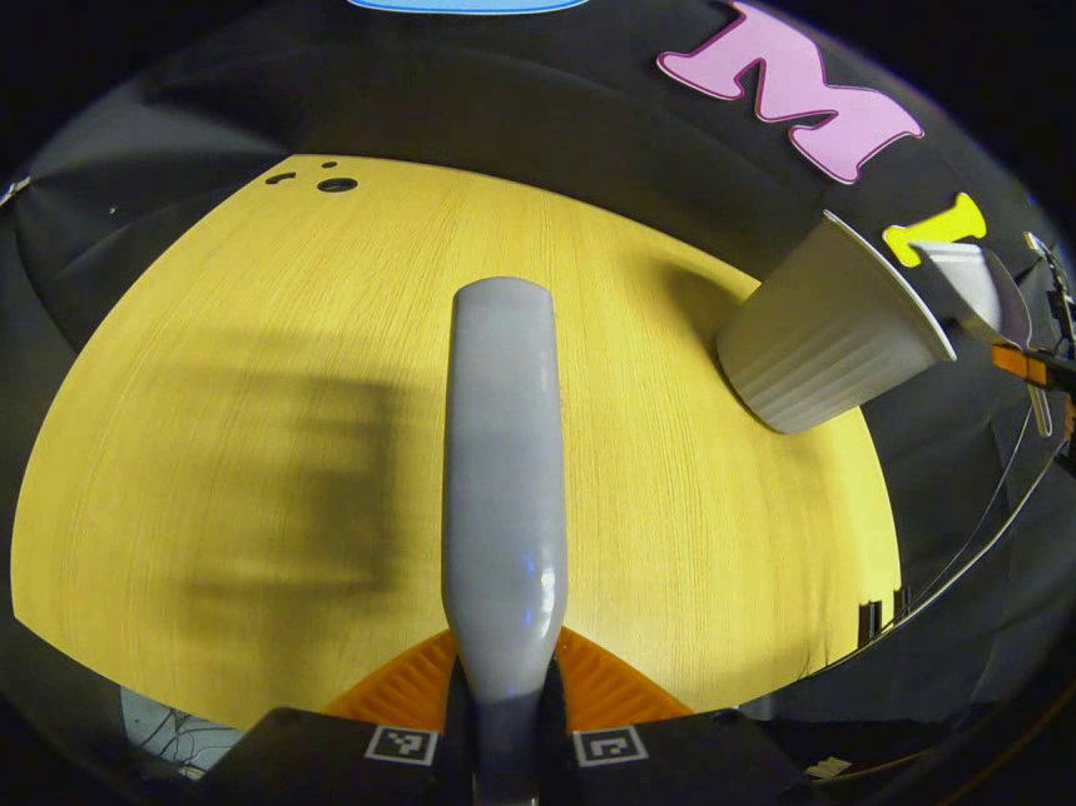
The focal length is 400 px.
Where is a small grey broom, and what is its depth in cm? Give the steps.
Position in the image: (505, 466)
Endpoints: (442, 584), (568, 584)
Span in the image = 568 - 442 = 126 px
Actual span ≈ 3.6 cm
Depth = focal length × actual span / span in the image = 400 × 3.6 / 126 = 11.4 cm
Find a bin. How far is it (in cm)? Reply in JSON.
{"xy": [829, 336], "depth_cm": 26.7}
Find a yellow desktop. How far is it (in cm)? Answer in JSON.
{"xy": [247, 403], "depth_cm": 23.3}
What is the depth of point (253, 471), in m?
0.216
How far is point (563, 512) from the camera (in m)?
0.118
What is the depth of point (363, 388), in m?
0.265
